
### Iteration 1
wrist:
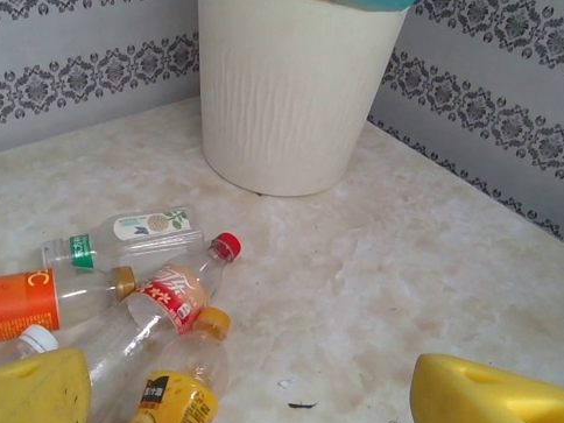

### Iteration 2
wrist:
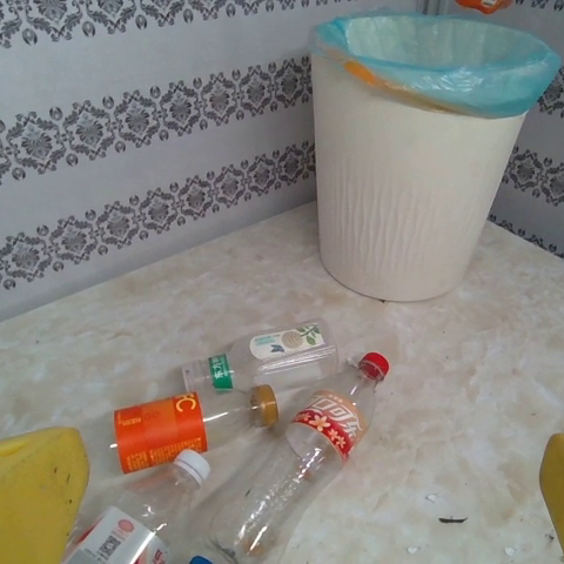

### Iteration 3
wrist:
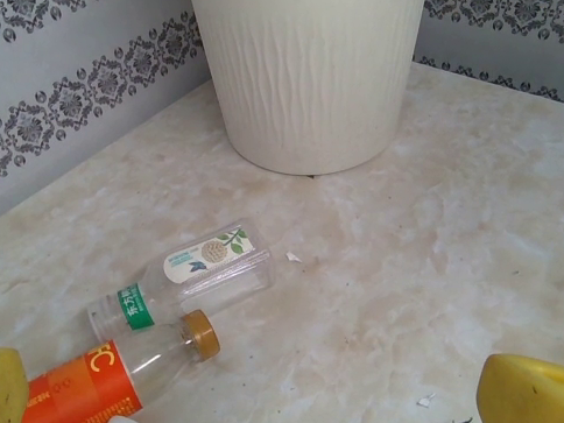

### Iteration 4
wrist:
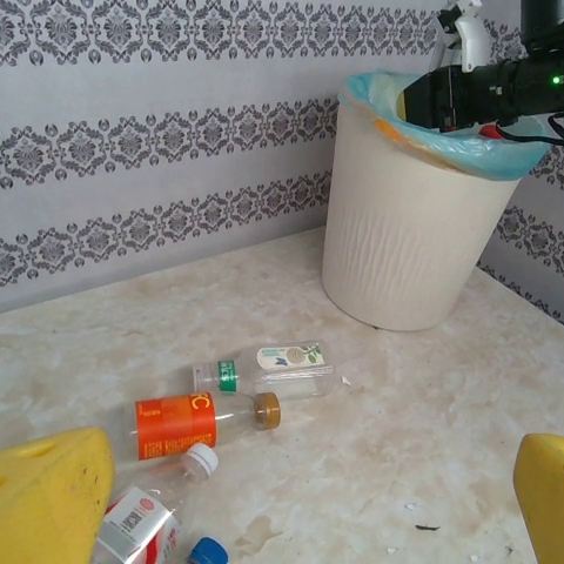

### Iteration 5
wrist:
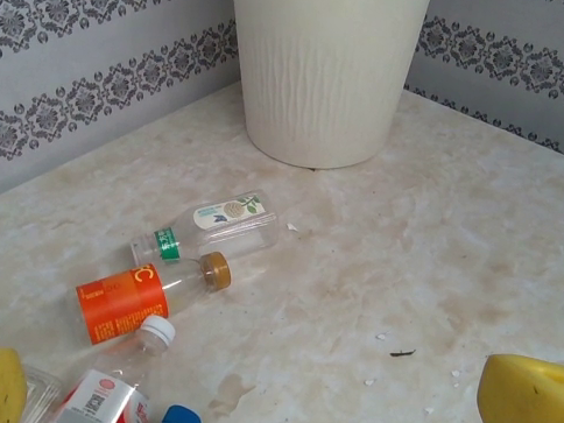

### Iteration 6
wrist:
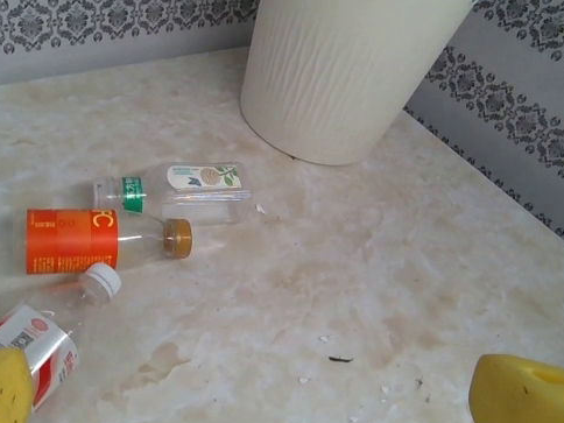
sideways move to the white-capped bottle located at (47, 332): left by 0.15 m
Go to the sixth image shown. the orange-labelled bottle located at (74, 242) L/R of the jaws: left
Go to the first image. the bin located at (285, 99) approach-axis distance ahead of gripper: 0.44 m
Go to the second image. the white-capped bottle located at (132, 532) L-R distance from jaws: left by 0.13 m
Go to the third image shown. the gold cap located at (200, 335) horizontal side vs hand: left
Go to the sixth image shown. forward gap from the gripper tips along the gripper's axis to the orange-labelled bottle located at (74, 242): 0.27 m
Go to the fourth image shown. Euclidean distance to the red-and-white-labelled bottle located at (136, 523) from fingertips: 0.35 m
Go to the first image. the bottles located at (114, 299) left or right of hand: left
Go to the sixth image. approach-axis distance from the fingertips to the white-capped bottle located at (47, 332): 0.19 m
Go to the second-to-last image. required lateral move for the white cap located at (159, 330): left
